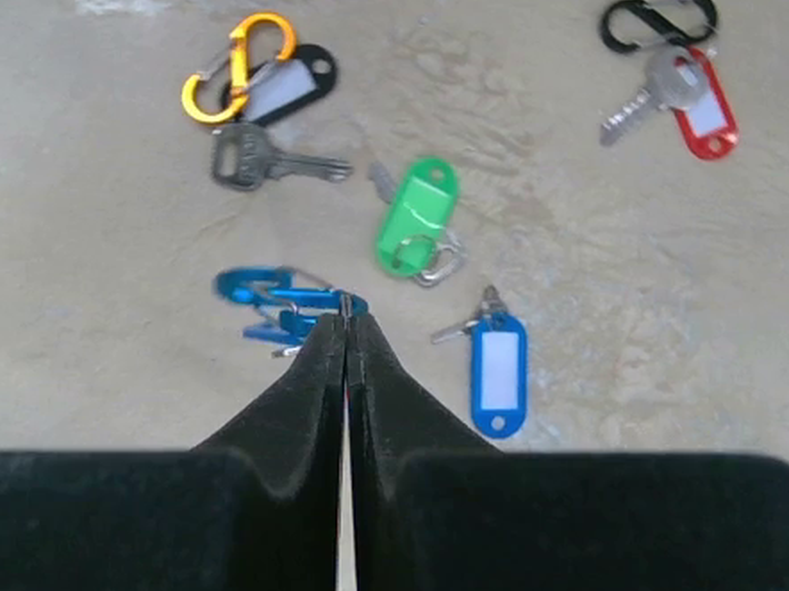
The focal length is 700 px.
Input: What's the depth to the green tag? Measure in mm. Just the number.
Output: 271
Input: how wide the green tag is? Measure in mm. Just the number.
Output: 21
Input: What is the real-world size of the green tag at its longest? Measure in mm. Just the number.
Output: 49
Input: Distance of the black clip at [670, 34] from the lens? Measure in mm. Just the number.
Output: 287
